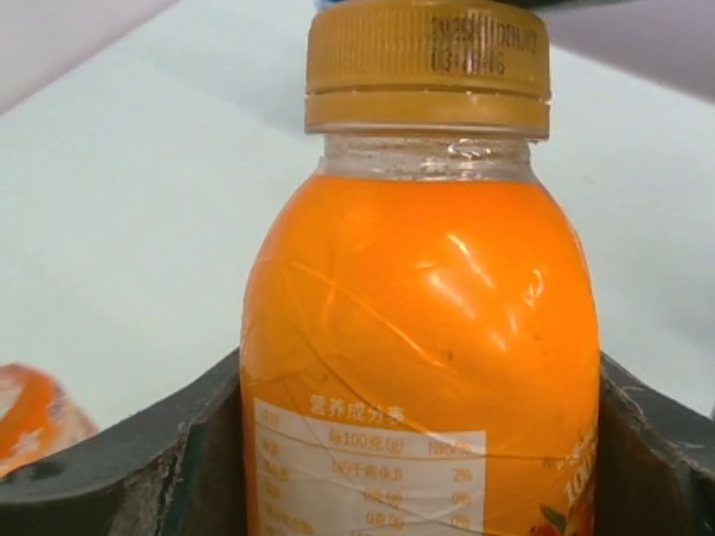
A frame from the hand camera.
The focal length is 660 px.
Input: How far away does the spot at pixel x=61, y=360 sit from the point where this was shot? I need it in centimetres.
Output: In camera coordinates, the spot at pixel x=61, y=360 has a depth of 51.2 centimetres.
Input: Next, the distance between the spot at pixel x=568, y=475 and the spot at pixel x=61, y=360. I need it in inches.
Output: The real-world distance between the spot at pixel x=568, y=475 and the spot at pixel x=61, y=360 is approximately 19.2 inches.
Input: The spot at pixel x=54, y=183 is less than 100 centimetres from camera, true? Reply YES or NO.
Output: YES
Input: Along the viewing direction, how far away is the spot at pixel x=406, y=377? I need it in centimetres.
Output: The distance from the camera to the spot at pixel x=406, y=377 is 8.7 centimetres.
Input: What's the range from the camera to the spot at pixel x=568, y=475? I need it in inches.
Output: Measured from the camera, the spot at pixel x=568, y=475 is 3.7 inches away.
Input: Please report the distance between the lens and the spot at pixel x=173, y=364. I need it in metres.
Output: The z-distance from the camera to the spot at pixel x=173, y=364 is 0.502 metres.
